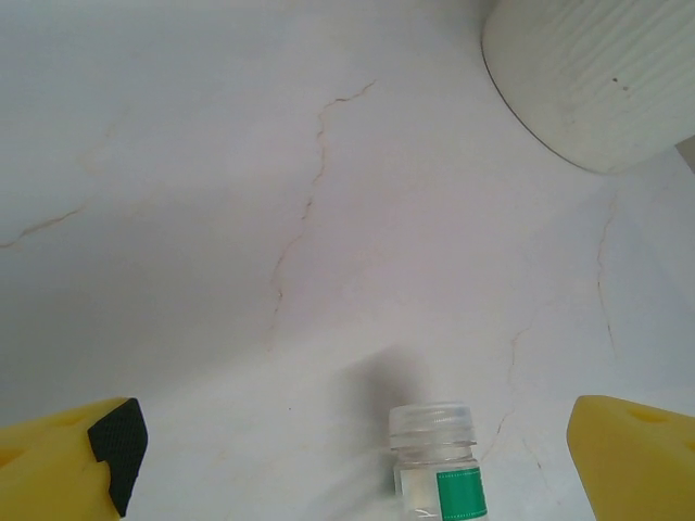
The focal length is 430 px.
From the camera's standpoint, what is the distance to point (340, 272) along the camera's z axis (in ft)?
0.831

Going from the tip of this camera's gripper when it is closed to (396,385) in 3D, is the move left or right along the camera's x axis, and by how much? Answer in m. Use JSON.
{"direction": "right", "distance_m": 0.026}

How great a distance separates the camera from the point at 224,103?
0.267 meters

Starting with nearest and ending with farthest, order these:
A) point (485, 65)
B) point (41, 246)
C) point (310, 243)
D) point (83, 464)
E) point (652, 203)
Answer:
point (83, 464)
point (41, 246)
point (310, 243)
point (485, 65)
point (652, 203)

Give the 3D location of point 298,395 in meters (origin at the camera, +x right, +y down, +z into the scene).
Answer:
(-0.025, 0.068, 0.215)

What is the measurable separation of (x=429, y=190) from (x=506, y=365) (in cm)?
13.2

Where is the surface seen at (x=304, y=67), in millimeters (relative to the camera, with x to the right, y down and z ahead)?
(-32, -139, 308)

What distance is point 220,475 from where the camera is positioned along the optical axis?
18.7 centimetres

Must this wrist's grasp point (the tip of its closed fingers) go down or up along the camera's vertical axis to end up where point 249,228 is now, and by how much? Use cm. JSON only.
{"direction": "up", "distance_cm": 5.3}

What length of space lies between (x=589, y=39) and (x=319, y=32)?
0.668 ft

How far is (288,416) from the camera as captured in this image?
0.209m

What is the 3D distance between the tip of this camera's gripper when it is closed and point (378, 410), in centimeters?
14.5

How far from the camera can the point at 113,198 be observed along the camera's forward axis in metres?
0.215

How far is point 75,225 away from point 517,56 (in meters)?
0.358

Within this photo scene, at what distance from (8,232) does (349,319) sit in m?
0.169

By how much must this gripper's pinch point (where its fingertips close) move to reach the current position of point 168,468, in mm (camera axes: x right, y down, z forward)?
(-78, 54, 87)

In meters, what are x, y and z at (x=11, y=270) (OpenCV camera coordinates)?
(-0.147, 0.005, 0.185)

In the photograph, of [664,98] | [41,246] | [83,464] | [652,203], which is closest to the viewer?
[83,464]

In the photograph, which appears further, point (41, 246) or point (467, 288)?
point (467, 288)

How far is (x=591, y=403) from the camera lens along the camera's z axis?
3.37 inches

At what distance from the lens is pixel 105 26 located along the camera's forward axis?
0.253m

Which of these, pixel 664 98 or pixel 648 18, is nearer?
pixel 648 18

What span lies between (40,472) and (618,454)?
98mm

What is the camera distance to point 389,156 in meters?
0.309

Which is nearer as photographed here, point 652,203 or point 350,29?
point 350,29

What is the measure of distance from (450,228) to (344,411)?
5.97 inches

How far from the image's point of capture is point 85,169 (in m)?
0.215
